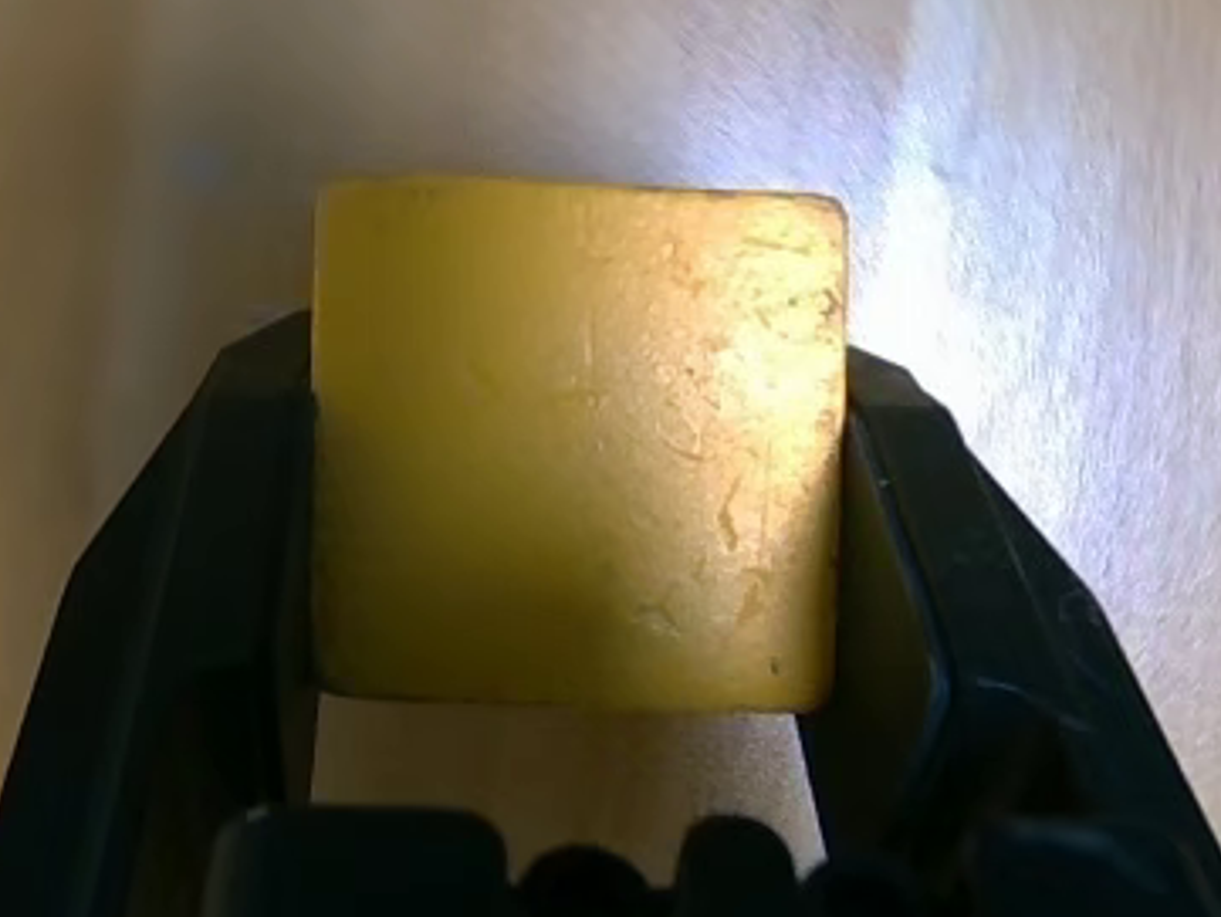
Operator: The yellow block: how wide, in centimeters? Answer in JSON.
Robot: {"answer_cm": 3.8}
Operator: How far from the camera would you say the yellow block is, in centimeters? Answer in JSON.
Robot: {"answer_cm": 9.3}
